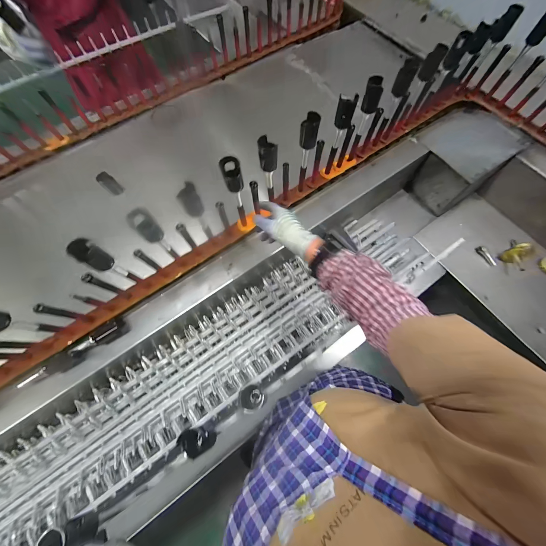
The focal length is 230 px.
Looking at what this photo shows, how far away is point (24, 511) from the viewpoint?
0.53 meters

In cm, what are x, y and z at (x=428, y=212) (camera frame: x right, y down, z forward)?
(60.1, -23.5, 90.3)

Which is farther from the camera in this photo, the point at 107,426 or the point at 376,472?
the point at 107,426

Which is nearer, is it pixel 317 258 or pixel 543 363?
pixel 317 258

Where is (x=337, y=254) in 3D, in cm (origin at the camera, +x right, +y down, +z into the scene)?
(11.5, -3.2, 41.8)

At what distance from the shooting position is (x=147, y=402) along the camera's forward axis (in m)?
0.62

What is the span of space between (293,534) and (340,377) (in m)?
0.36

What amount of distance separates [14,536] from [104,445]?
221 mm

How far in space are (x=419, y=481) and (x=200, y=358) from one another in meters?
0.55

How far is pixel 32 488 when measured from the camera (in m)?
0.55

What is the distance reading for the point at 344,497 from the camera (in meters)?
0.21

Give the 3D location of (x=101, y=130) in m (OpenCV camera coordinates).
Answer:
(-0.611, -0.507, 0.834)

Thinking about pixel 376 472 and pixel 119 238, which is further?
pixel 119 238

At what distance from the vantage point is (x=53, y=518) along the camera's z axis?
0.53 meters

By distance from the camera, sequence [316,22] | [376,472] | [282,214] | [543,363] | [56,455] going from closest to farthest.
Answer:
[376,472]
[282,214]
[56,455]
[543,363]
[316,22]

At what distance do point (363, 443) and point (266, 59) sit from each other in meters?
1.25

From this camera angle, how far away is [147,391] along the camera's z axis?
62.2 centimetres

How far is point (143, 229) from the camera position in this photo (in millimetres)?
457

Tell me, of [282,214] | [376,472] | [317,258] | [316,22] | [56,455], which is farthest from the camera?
[316,22]

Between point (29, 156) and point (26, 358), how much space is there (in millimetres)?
675

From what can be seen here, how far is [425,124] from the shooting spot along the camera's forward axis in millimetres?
822

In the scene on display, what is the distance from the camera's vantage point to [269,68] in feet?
3.10

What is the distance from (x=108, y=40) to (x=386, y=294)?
1.38 m
